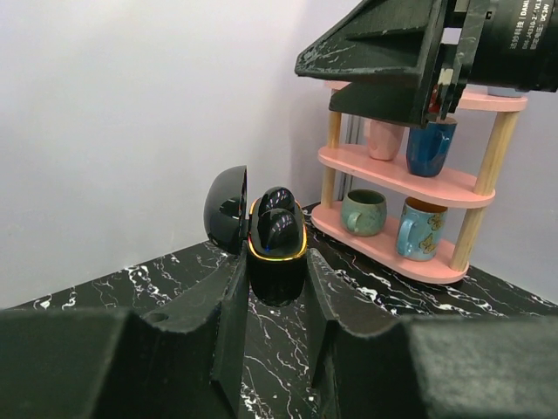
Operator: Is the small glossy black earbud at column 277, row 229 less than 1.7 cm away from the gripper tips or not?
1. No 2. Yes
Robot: 1
